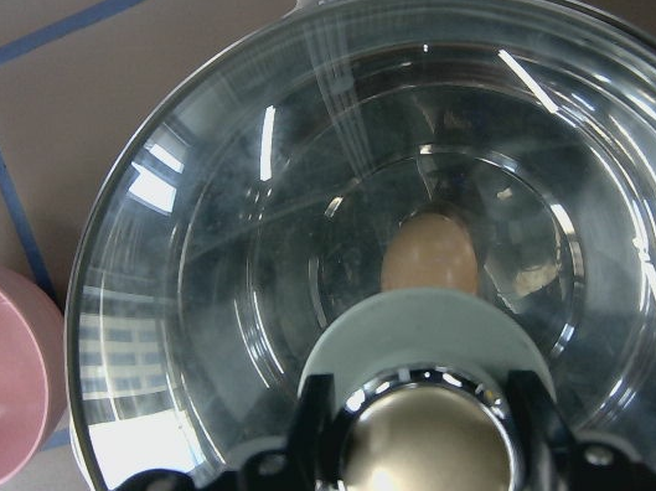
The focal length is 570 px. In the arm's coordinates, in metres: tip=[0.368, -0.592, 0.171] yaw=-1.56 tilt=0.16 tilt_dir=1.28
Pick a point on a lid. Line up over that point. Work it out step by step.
Lid: pixel (605, 186)
Where the gripper would land: (419, 404)
Error right in the image: about 0.073 m
Error up in the image: about 0.056 m
Image right, in the arm's axes = (cos(yaw), sin(yaw)) = (cos(-1.56), sin(-1.56)) = (0.011, -1.000)
Image up, in the arm's axes = (-sin(yaw), cos(yaw)) = (1.000, 0.011)
Move = error right * image right + error up * image up = 0.073 * (0.011, -1.000) + 0.056 * (1.000, 0.011) = (0.057, -0.072) m
Target = tip + move = (0.368, -0.592) + (0.057, -0.072) = (0.425, -0.664) m
Distance to move = sqrt(0.057^2 + (-0.072)^2) = 0.092 m
Lined up to begin with (within 0.02 m)? 0.092 >= 0.02, so no
